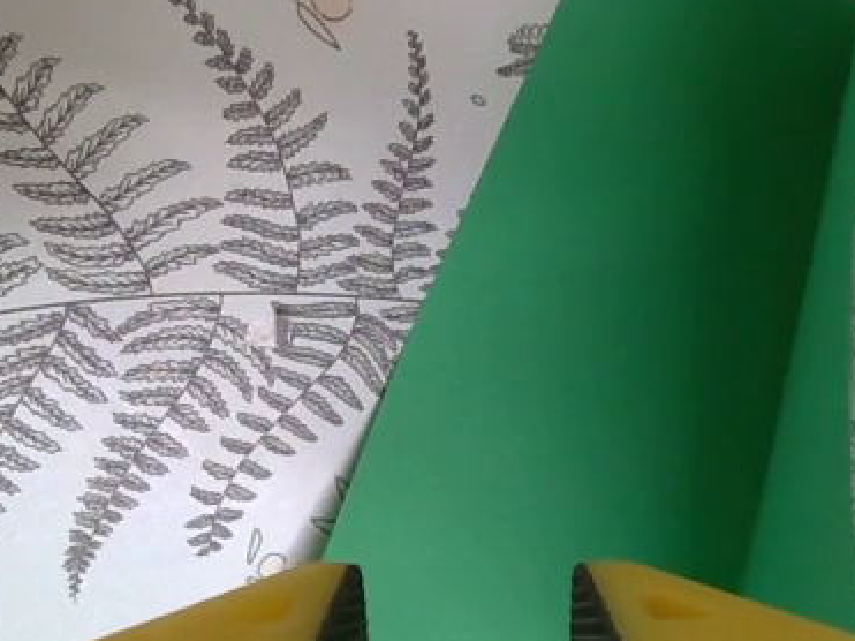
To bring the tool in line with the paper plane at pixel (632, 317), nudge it right.
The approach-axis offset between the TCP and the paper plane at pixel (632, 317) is 10.6 cm.
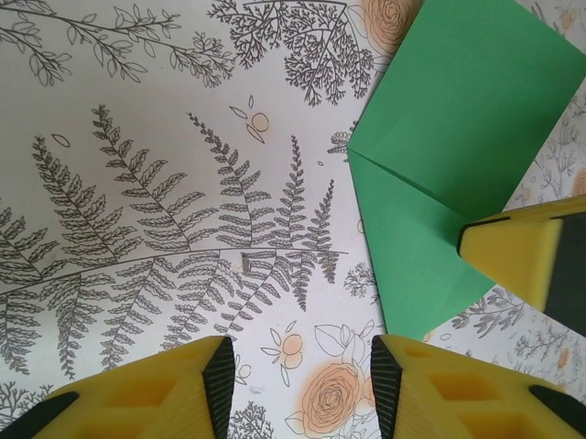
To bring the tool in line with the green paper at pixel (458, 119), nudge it right.
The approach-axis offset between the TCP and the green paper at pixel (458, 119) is 11.0 cm.
